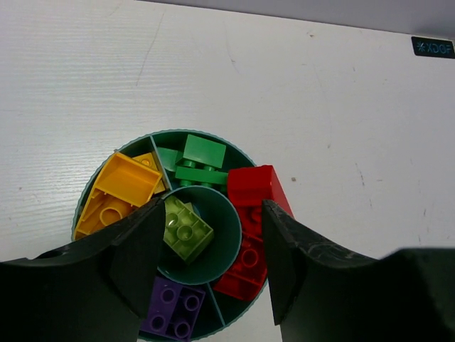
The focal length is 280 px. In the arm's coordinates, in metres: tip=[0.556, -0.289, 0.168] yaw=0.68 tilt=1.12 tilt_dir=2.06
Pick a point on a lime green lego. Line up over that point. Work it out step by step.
Lime green lego: pixel (188, 234)
Spot straight below the gripper: (190, 210)
Offset right in the picture ~ 0.000 m
Offset up in the picture ~ -0.016 m
Picture right, in the arm's axes = (cos(yaw), sin(yaw)) = (cos(0.68), sin(0.68)) = (0.778, 0.629)
Picture up, in the arm's axes = (-sin(yaw), cos(yaw)) = (-0.629, 0.778)
Move = offset right * picture right + offset up * picture up = 0.000 * (0.778, 0.629) + (-0.016) * (-0.629, 0.778) = (0.010, -0.012) m
Goal = tip + move = (0.556, -0.289) + (0.010, -0.012) = (0.566, -0.301) m
Distance to move = sqrt(0.010**2 + (-0.012)**2) = 0.016 m
Already lined up (within 0.02 m)? 0.016 < 0.02, so yes
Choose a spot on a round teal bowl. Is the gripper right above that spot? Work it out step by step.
Round teal bowl: pixel (220, 309)
Spot straight below the gripper: (190, 210)
Offset right in the picture ~ 0.030 m
Offset up in the picture ~ -0.071 m
Picture right, in the arm's axes = (cos(yaw), sin(yaw)) = (cos(0.68), sin(0.68)) = (0.778, 0.629)
Picture up, in the arm's axes = (-sin(yaw), cos(yaw)) = (-0.629, 0.778)
Move = offset right * picture right + offset up * picture up = 0.030 * (0.778, 0.629) + (-0.071) * (-0.629, 0.778) = (0.068, -0.036) m
Goal = tip + move = (0.556, -0.289) + (0.068, -0.036) = (0.624, -0.325) m
Distance to move = sqrt(0.068**2 + (-0.036)**2) = 0.077 m
Lined up (within 0.02 m)? 0.077 >= 0.02, so no
